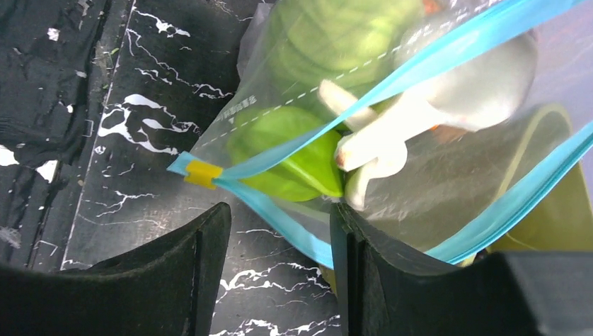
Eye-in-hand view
1. Distance of pixel <117, 244> from the lens? [meters] Tell me briefly.
About 0.237 metres.
2. As seen in the photo, which lies farther from the camera: pixel <22, 265> or pixel <372, 252>? Tell me briefly.
Probably pixel <22, 265>.
3. Is it pixel <79, 300> or pixel <17, 47> that's farther from the camera? Tell me briefly.
Pixel <17, 47>, by depth.
4. Checking: how far is pixel <64, 181> from my camera right now? [meters] Answer in a sentence.
Its depth is about 0.217 metres.
